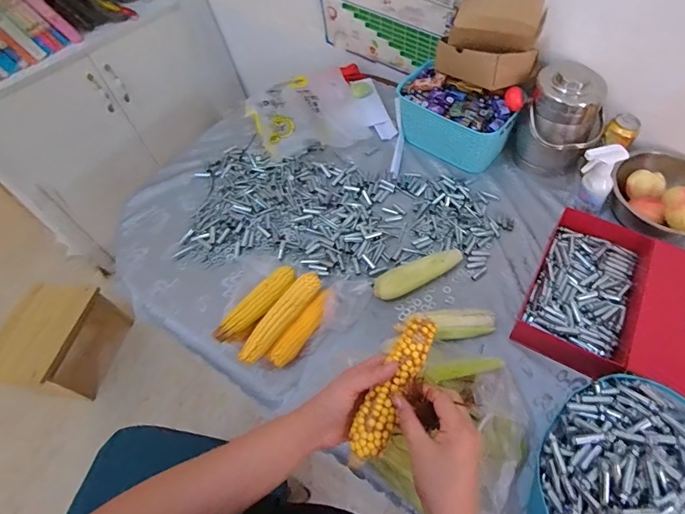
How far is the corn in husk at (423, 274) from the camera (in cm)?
81.1
